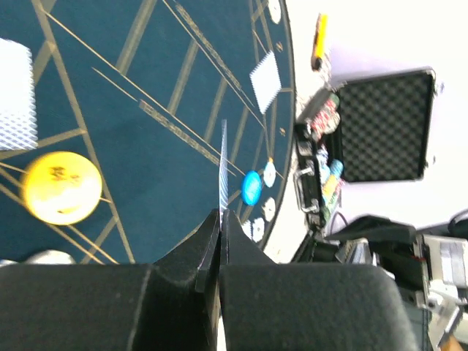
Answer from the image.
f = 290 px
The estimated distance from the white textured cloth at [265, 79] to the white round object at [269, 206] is 208 mm.
